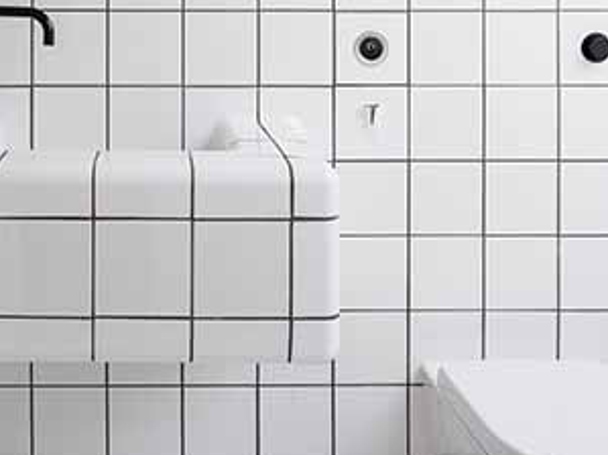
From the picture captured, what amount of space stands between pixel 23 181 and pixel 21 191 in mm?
15

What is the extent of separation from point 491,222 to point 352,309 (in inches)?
12.3

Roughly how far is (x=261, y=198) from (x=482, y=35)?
32.0 inches

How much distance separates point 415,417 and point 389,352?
0.45 feet

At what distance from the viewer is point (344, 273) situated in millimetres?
2381

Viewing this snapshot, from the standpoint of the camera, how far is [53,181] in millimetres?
1706

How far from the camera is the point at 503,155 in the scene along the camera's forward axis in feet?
7.84

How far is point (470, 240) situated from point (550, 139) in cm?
24

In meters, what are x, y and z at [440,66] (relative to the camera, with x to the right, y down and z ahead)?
(0.26, -0.31, 2.36)

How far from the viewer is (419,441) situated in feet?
7.97

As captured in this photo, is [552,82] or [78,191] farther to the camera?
[552,82]

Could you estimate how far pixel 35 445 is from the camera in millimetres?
2324

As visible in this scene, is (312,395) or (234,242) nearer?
(234,242)

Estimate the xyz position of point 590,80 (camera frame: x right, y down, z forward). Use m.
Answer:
(0.54, -0.28, 2.40)

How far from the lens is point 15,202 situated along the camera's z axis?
170 cm

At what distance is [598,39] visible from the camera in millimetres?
2383

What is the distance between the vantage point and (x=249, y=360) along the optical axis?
1.77m

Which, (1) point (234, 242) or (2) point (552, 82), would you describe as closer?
(1) point (234, 242)

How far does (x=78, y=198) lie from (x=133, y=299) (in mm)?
164

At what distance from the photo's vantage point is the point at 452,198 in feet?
7.82

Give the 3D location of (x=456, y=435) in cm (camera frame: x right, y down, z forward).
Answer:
(26, 35, 214)
